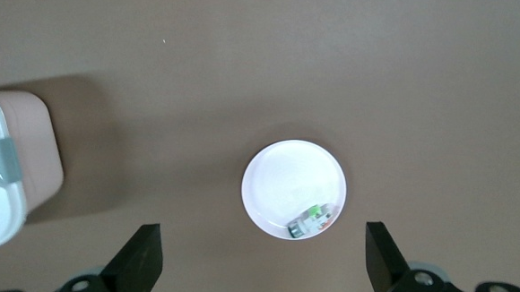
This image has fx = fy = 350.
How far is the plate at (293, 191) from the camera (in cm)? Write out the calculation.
True size ≈ 18.6 cm
Opposite edges: (241, 189), (345, 189)
Size in pixels = 345 - 241 = 104 px
Depth = focal length * true size / size in pixels = 350 * 18.6 / 104 = 62.6 cm
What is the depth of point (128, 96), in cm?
61.5
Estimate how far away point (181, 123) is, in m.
0.620
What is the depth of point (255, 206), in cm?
62.9
